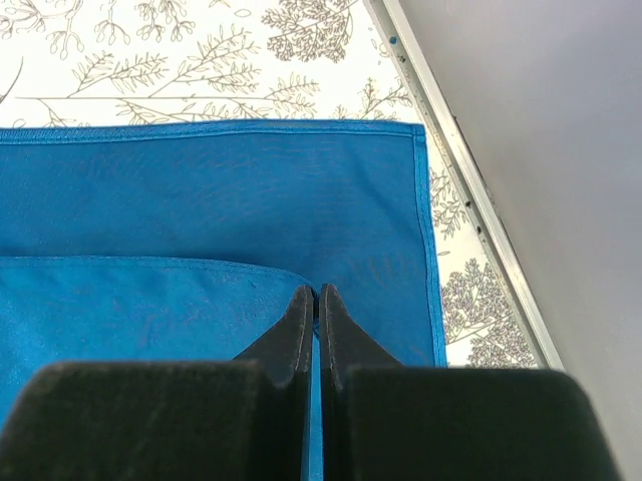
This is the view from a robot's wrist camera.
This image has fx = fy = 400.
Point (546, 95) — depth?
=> 20.9 centimetres
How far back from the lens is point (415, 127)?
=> 24.1 centimetres
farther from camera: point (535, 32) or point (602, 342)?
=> point (602, 342)
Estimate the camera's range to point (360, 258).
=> 23.1 centimetres
